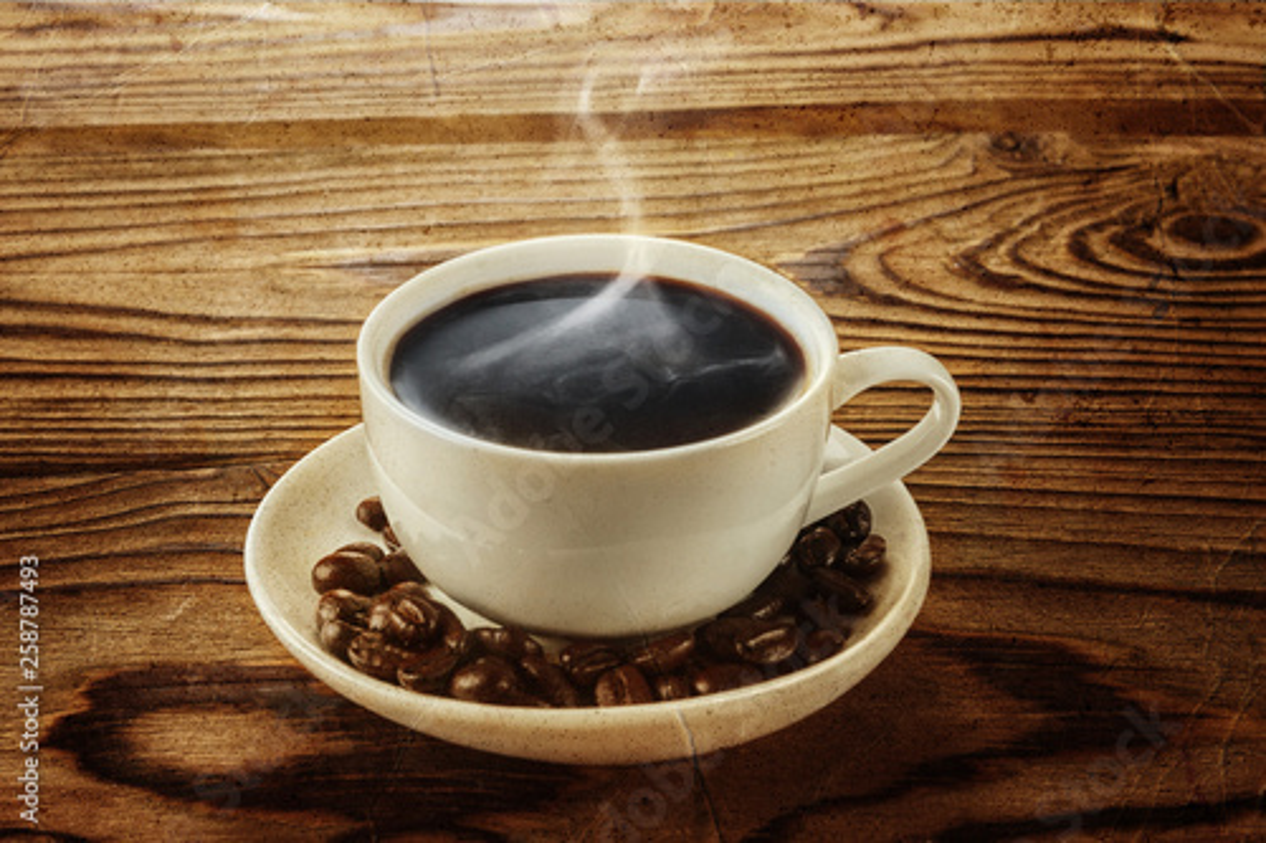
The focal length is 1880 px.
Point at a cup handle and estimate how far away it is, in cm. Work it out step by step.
Location: (905, 444)
Opposite edges: (811, 522), (927, 355)
Size in pixels = √((927 − 811)² + (522 − 355)²) = 203 px
Real size ≈ 4.3 cm
Distance from the camera = focal length × real size / size in pixels = 1880 × 4.3 / 203 = 39.8 cm
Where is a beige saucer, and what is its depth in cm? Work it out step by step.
Location: (560, 730)
Opposite edges: (251, 593), (869, 669)
Size in pixels = √((869 − 251)² + (669 − 593)²) = 623 px
Real size ≈ 11.9 cm
Distance from the camera = focal length × real size / size in pixels = 1880 × 11.9 / 623 = 35.9 cm
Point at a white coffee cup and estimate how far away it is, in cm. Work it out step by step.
Location: (626, 499)
Opposite edges: (378, 484), (955, 424)
Size in pixels = √((955 − 378)² + (484 − 424)²) = 580 px
Real size ≈ 11.5 cm
Distance from the camera = focal length × real size / size in pixels = 1880 × 11.5 / 580 = 37.3 cm
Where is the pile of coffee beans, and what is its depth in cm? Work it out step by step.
Location: (591, 672)
Opposite edges: (322, 636), (869, 606)
Size in pixels = √((869 − 322)² + (636 − 606)²) = 548 px
Real size ≈ 10.9 cm
Distance from the camera = focal length × real size / size in pixels = 1880 × 10.9 / 548 = 37.4 cm
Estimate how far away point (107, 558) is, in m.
0.439
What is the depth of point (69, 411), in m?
0.524
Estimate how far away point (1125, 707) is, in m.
0.390
